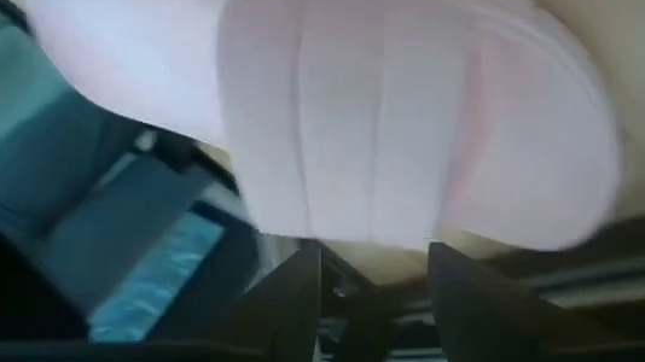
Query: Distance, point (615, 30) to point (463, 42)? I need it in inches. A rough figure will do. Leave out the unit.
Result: 2
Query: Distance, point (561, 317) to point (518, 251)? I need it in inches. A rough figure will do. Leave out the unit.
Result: 5
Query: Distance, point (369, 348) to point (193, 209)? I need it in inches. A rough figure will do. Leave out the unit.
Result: 6
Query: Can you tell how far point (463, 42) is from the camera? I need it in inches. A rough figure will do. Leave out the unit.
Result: 4
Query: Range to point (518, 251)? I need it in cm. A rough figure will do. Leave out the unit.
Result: 18
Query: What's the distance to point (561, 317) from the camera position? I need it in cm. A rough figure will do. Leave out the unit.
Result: 6
